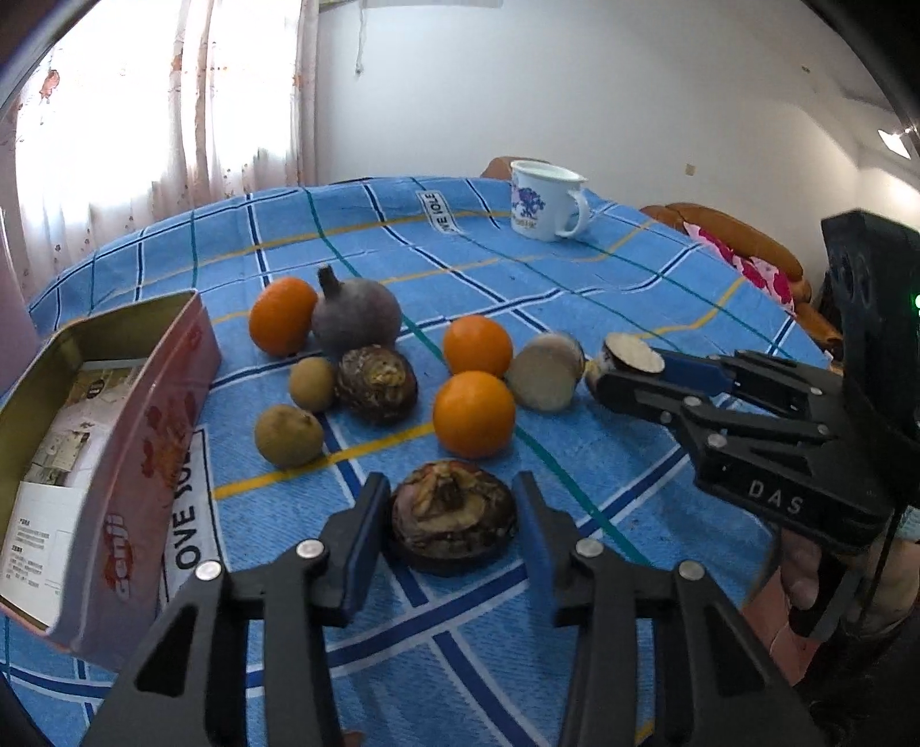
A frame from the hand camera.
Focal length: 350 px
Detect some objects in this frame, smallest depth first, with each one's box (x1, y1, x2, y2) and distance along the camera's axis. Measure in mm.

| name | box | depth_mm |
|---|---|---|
| small brown round fruit | [254, 405, 324, 469] | 125 |
| orange fruit | [433, 371, 515, 460] | 134 |
| small brown round fruit | [289, 357, 336, 413] | 150 |
| small brown round fruit | [524, 332, 586, 383] | 155 |
| small brown round fruit | [505, 347, 578, 413] | 159 |
| orange fruit | [443, 315, 513, 378] | 171 |
| orange fruit | [248, 277, 318, 357] | 174 |
| white enamel mug | [511, 160, 591, 241] | 376 |

